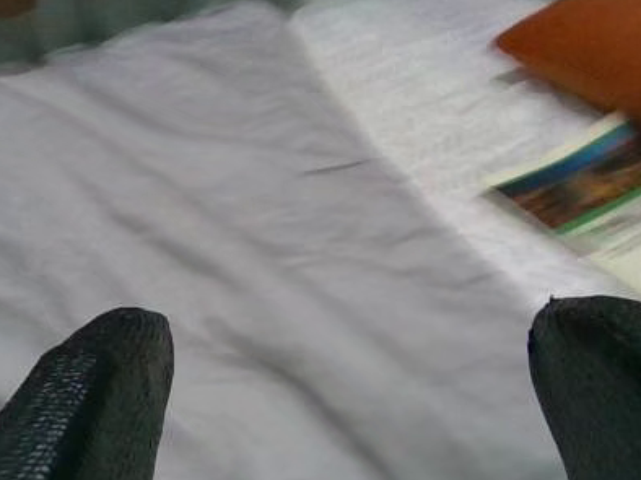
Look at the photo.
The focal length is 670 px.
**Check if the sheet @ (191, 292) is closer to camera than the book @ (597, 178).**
Yes

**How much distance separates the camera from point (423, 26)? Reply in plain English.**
101.1cm.

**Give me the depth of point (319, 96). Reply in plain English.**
That's 83.8cm.

